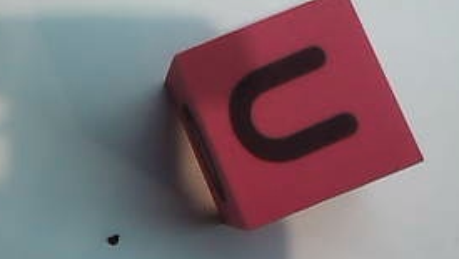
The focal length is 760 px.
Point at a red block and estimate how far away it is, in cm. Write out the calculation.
Pixel: (292, 119)
Edge pixels: (254, 24), (325, 197)
Size in pixels = √((325 − 254)² + (197 − 24)²) = 187 px
Real size ≈ 4.8 cm
Depth = focal length × real size / size in pixels = 760 × 4.8 / 187 = 19.5 cm
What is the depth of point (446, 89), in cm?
25.1
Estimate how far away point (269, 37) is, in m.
0.201
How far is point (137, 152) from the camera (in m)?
0.244
